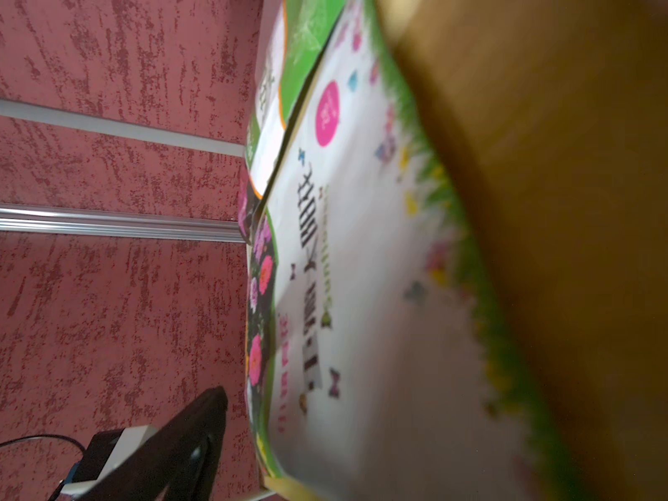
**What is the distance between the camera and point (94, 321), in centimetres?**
about 50.8 cm

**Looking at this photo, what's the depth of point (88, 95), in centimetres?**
about 39.0 cm

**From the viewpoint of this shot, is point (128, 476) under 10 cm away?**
yes

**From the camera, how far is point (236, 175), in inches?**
about 21.7 in

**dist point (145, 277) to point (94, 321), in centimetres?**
about 9.8 cm

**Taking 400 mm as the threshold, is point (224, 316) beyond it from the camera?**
yes

